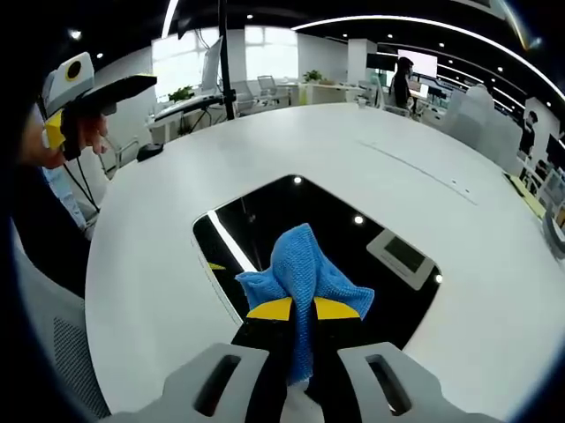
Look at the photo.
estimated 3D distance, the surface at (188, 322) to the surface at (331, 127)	20 inches
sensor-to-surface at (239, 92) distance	88 inches
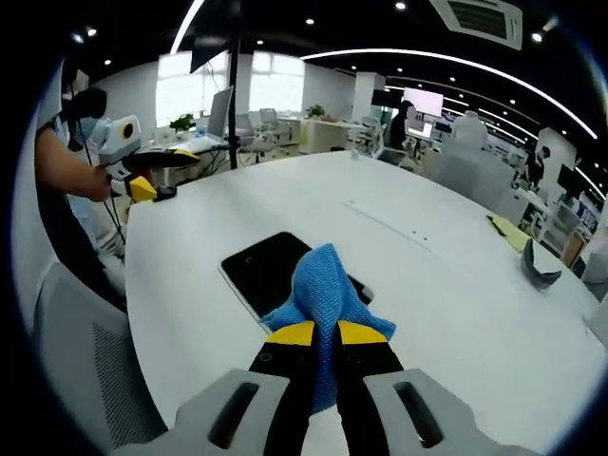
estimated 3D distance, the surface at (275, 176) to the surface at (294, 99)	199 inches
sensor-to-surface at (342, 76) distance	199 inches
